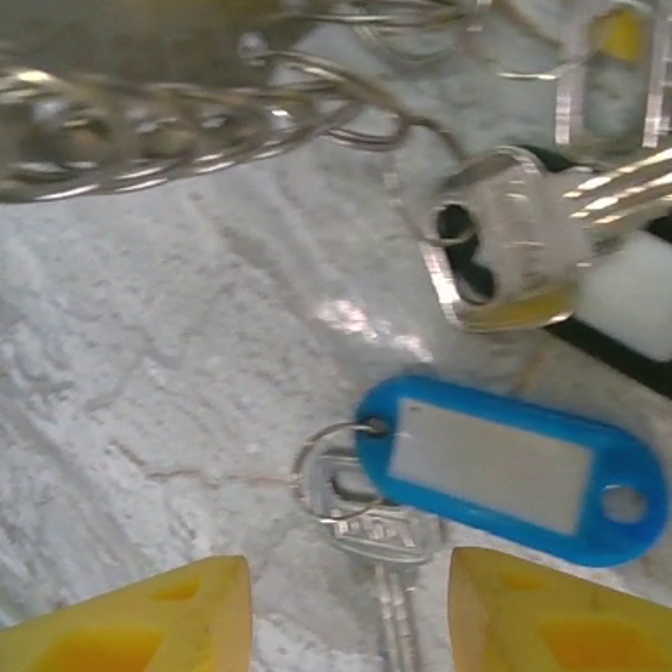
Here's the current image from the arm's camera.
Is the blue tag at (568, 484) at a distance of less than 2 centimetres from the tips of the gripper fingers?
no
How far is the silver key at (389, 540) laterally from where the fingertips are (cm)?
Lining my fingers up with the silver key at (389, 540) takes a sideways move of 0.7 centimetres to the right.
Would a 4 centimetres advance of the TCP along its approach vector fall short of the silver key at (389, 540)?
no
